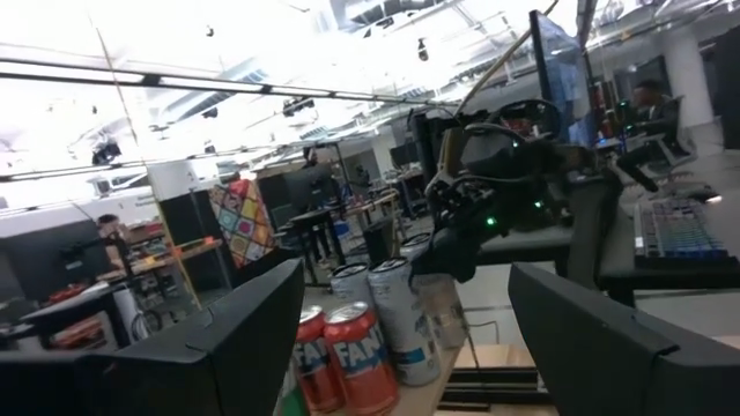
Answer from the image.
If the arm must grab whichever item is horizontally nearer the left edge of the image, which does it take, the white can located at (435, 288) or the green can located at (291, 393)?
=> The green can.
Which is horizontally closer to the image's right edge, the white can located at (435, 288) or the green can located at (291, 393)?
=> The white can.
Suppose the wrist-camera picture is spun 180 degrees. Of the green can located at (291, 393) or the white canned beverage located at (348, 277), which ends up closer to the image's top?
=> The green can.
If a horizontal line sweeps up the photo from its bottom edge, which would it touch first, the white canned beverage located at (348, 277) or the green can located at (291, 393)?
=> The green can.
